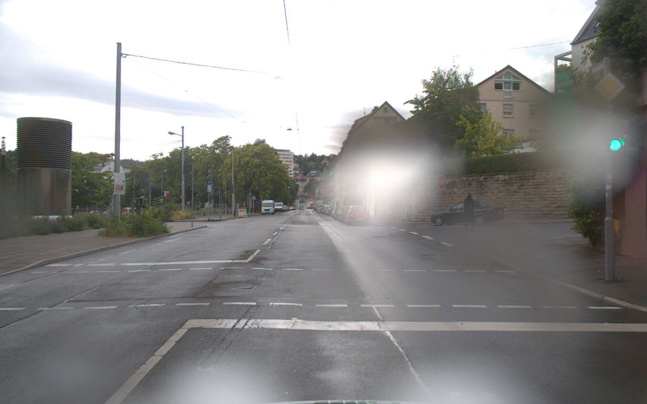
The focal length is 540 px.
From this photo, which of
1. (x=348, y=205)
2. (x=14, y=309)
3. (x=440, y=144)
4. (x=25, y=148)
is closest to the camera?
(x=14, y=309)

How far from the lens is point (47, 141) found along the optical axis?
27.7m

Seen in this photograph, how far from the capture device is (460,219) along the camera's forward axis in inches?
1257

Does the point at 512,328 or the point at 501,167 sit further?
the point at 501,167

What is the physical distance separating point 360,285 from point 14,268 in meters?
8.41

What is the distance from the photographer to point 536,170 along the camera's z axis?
34.4m

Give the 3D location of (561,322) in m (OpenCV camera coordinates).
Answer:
(3.12, 1.58, 7.29)

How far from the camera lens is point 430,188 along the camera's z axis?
128ft

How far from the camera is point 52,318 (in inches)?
297

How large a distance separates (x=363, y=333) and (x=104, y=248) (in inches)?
534

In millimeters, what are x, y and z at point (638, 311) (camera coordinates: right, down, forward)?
(4560, 1589, 8004)

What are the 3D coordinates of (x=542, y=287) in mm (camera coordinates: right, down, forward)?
(4055, 1609, 10350)

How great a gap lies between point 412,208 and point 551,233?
1980 centimetres

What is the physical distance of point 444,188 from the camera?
3608 cm

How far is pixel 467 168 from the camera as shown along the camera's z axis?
37.6 metres

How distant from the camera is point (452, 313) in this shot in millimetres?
7696

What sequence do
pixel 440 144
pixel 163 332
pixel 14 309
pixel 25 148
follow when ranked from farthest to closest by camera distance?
pixel 440 144 → pixel 25 148 → pixel 14 309 → pixel 163 332

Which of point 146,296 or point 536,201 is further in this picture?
point 536,201

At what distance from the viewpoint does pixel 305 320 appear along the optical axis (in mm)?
7279

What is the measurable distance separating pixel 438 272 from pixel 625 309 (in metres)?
4.52

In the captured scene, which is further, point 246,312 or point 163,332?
point 246,312

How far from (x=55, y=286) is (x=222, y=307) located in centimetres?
453

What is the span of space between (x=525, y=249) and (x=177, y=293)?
1090cm
